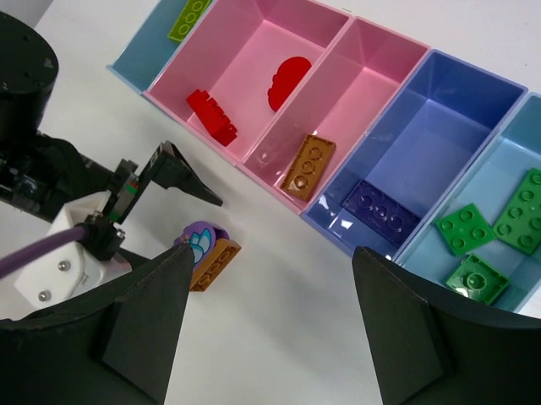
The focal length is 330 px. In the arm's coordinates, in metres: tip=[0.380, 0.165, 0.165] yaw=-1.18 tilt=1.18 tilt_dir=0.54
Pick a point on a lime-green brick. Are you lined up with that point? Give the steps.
Lime-green brick: at (188, 16)
Spot straight below the gripper: (338, 282)
Gap right in the picture ≈ -0.143 m
Gap up in the picture ≈ 0.306 m
Picture right, in the arm's axes = (cos(yaw), sin(yaw)) = (cos(-1.18), sin(-1.18)) = (0.381, -0.925)
Picture up, in the arm's axes = (-sin(yaw), cos(yaw)) = (0.925, 0.381)
Move = gap right × picture right + gap up × picture up = -0.143 × (0.381, -0.925) + 0.306 × (0.925, 0.381) = (0.229, 0.249) m
New position = tip + move = (0.380, 0.165) + (0.229, 0.249) = (0.609, 0.414) m
Length of the move = √(0.229² + 0.249²) = 0.338 m
Lined up (within 0.02 m)? 0.338 ≥ 0.02, so no
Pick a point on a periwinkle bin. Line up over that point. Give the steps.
Periwinkle bin: at (440, 126)
Spot straight below the gripper: (338, 282)
Gap right in the picture ≈ 0.105 m
Gap up in the picture ≈ 0.134 m
Picture right, in the arm's axes = (cos(yaw), sin(yaw)) = (cos(-1.18), sin(-1.18)) = (0.381, -0.925)
Picture up, in the arm's axes = (-sin(yaw), cos(yaw)) = (0.925, 0.381)
Move = gap right × picture right + gap up × picture up = 0.105 × (0.381, -0.925) + 0.134 × (0.925, 0.381) = (0.164, -0.046) m
New position = tip + move = (0.380, 0.165) + (0.164, -0.046) = (0.544, 0.119) m
Length of the move = √(0.164² + (-0.046)²) = 0.170 m
Lined up already (within 0.02 m)? 0.170 ≥ 0.02, so no
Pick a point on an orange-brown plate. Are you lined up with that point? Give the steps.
Orange-brown plate: at (308, 162)
Spot straight below the gripper: (338, 282)
Gap right in the picture ≈ -0.019 m
Gap up in the picture ≈ 0.116 m
Picture right, in the arm's axes = (cos(yaw), sin(yaw)) = (cos(-1.18), sin(-1.18)) = (0.381, -0.925)
Picture up, in the arm's axes = (-sin(yaw), cos(yaw)) = (0.925, 0.381)
Move = gap right × picture right + gap up × picture up = -0.019 × (0.381, -0.925) + 0.116 × (0.925, 0.381) = (0.100, 0.062) m
New position = tip + move = (0.380, 0.165) + (0.100, 0.062) = (0.480, 0.227) m
Length of the move = √(0.100² + 0.062²) = 0.118 m
Lined up (within 0.02 m)? 0.118 ≥ 0.02, so no
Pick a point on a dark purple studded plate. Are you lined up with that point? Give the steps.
Dark purple studded plate: at (381, 213)
Spot straight below the gripper: (338, 282)
Gap right in the picture ≈ 0.045 m
Gap up in the picture ≈ 0.057 m
Picture right, in the arm's axes = (cos(yaw), sin(yaw)) = (cos(-1.18), sin(-1.18)) = (0.381, -0.925)
Picture up, in the arm's axes = (-sin(yaw), cos(yaw)) = (0.925, 0.381)
Move = gap right × picture right + gap up × picture up = 0.045 × (0.381, -0.925) + 0.057 × (0.925, 0.381) = (0.070, -0.020) m
New position = tip + move = (0.380, 0.165) + (0.070, -0.020) = (0.450, 0.145) m
Length of the move = √(0.070² + (-0.020)²) = 0.073 m
Lined up (within 0.02 m)? 0.073 ≥ 0.02, so no
